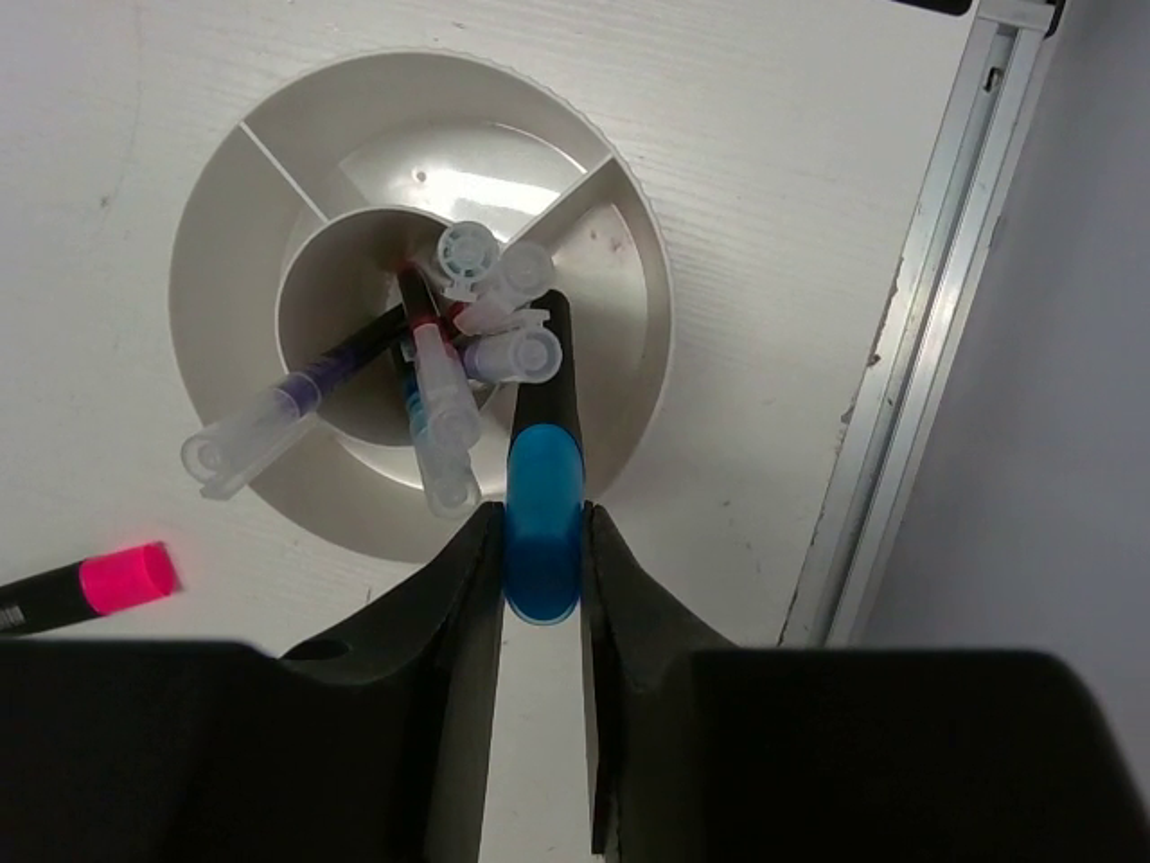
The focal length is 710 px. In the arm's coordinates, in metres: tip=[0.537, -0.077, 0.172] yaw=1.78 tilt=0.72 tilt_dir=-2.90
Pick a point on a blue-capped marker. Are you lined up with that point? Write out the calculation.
Blue-capped marker: at (539, 441)
Going straight down, the gripper lands at: (545, 520)
Error right in the image ≈ -0.002 m
Error up in the image ≈ 0.017 m
Image right, in the arm's axes = (cos(yaw), sin(yaw)) = (cos(1.78), sin(1.78)) = (-0.208, 0.978)
Image up, in the arm's axes = (-sin(yaw), cos(yaw)) = (-0.978, -0.208)
Move = error right × image right + error up × image up = -0.002 × (-0.208, 0.978) + 0.017 × (-0.978, -0.208) = (-0.016, -0.005) m
Target = tip + move = (0.537, -0.077) + (-0.016, -0.005) = (0.521, -0.082) m
Length of the move = √((-0.016)² + (-0.005)²) = 0.017 m
Lined up (within 0.02 m)? 0.017 < 0.02, so yes
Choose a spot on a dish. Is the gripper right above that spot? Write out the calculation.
Dish: at (225, 207)
Going straight down, the gripper lands at: (545, 520)
Error right in the image ≈ -0.102 m
Error up in the image ≈ 0.075 m
Image right, in the arm's axes = (cos(yaw), sin(yaw)) = (cos(1.78), sin(1.78)) = (-0.208, 0.978)
Image up, in the arm's axes = (-sin(yaw), cos(yaw)) = (-0.978, -0.208)
Move = error right × image right + error up × image up = -0.102 × (-0.208, 0.978) + 0.075 × (-0.978, -0.208) = (-0.052, -0.115) m
Target = tip + move = (0.537, -0.077) + (-0.052, -0.115) = (0.485, -0.192) m
Length of the move = √((-0.052)² + (-0.115)²) = 0.126 m
Lined up (within 0.02 m)? 0.126 ≥ 0.02, so no
